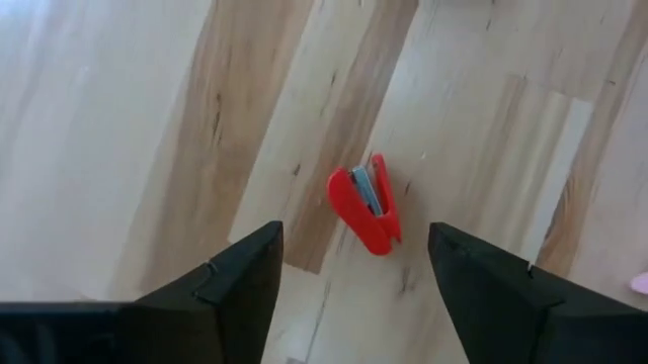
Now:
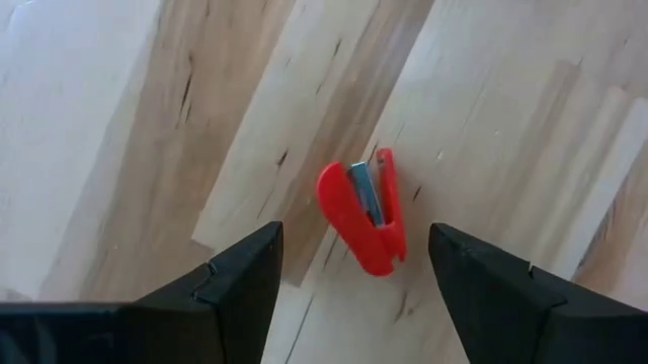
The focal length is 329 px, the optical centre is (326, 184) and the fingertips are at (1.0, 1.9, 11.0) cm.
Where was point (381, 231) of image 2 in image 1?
[380, 219]
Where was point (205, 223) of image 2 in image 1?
[238, 226]
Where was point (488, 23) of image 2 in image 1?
[451, 48]
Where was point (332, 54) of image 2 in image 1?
[330, 83]
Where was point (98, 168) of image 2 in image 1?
[149, 188]
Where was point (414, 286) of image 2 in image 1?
[412, 263]
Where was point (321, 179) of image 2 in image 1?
[329, 183]
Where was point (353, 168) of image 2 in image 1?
[354, 172]
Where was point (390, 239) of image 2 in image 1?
[388, 225]
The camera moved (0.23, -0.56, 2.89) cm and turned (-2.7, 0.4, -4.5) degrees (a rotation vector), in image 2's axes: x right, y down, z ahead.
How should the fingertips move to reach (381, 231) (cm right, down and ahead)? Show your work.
In image 1: (380, 219)
Lens distortion: small
With the camera's turn undone = (380, 219) rotated by (2.7, -0.4, 4.5) degrees = (375, 207)
Disparity in y = 207 - 231 = -24 px
Pixels from centre = 207 - 184 = 23 px
Depth = (focal length * move down - pixels from centre * move ahead) / disparity = (329 * (-0.56) - 23 * 2.89) / (-24) = (-184.24 - 66.47) / (-24) = -250.71 / (-24) = 10.4 cm
Right of the camera = (x - centre x) * depth / focal length = (381 - 326) * 10.4 / 329 = 1.7 cm
Down from the camera = (y - centre y) * depth / focal length = (231 - 184) * 10.4 / 329 = 1.5 cm
From the fingertips = (right, down, depth) - fingertips = (1.7, 1.5, 10.4) - (1.0, 1.9, 11.0) = (0.7, -0.4, -0.6) cm
Would closing now pinch that exact spot? yes
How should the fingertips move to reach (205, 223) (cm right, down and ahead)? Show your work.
In image 1: (238, 226)
Lens distortion: small
With the camera's turn undone = (238, 226) rotated by (2.7, -0.4, 4.5) degrees = (234, 203)
Disparity in x = 234 - 205 = 29 px
Pixels from centre = 234 - 326 = -92 px
Depth = (focal length * move right - pixels from centre * move ahead) / disparity = (329 * 0.23 - (-92) * 2.89) / 29 = (75.67 - (-265.88)) / 29 = 341.55 / 29 = 11.8 cm
Right of the camera = (x - centre x) * depth / focal length = (205 - 326) * 11.8 / 329 = -4.3 cm
Down from the camera = (y - centre y) * depth / focal length = (223 - 184) * 11.8 / 329 = 1.4 cm
From the fingertips = (right, down, depth) - fingertips = (-4.3, 1.4, 11.8) - (1.0, 1.9, 11.0) = (-5.3, -0.5, 0.8) cm
Would closing now pinch that exact spot? no
